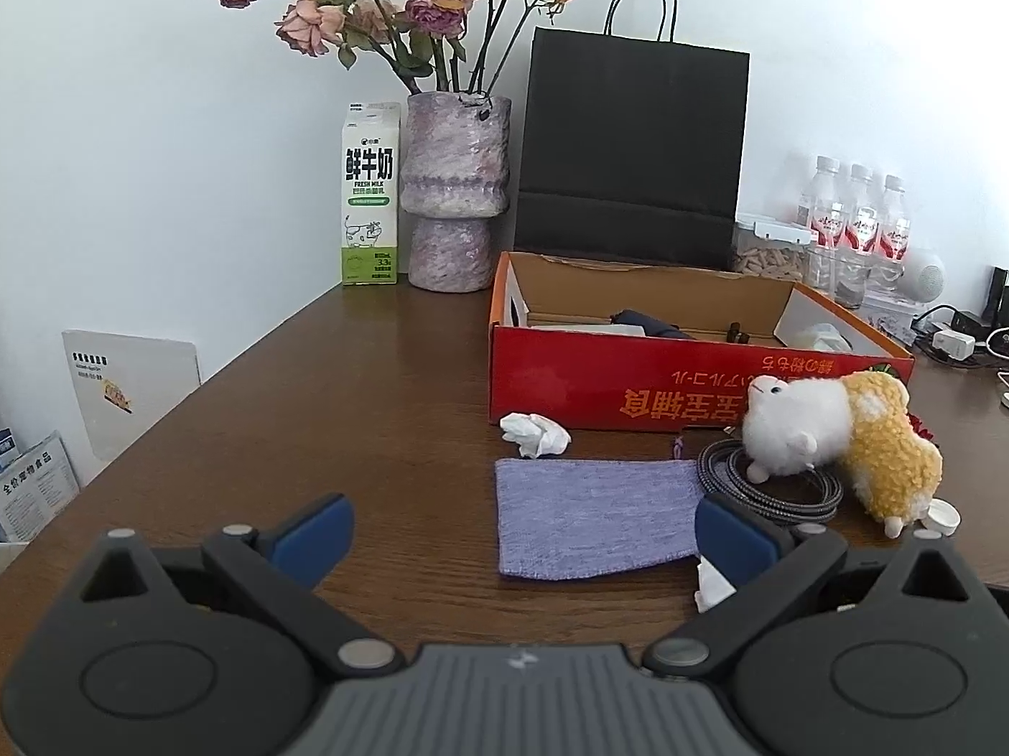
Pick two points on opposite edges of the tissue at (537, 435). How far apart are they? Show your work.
Actual size ≈ 4.0 cm
Endpoints: (503, 434), (570, 437)
Apparent size = √((570 − 503)² + (437 − 434)²) = 67 px
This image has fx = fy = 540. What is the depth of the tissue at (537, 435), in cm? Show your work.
Distance = focal length × actual size ÷ apparent size = 540 × 4.0 ÷ 67 = 32.2 cm
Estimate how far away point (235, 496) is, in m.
0.265
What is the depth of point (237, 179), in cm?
71.6
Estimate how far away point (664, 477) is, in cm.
30.1
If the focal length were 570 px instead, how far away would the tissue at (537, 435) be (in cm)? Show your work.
Distance = focal length × actual size ÷ apparent size = 570 × 4.0 ÷ 67 = 34.0 cm
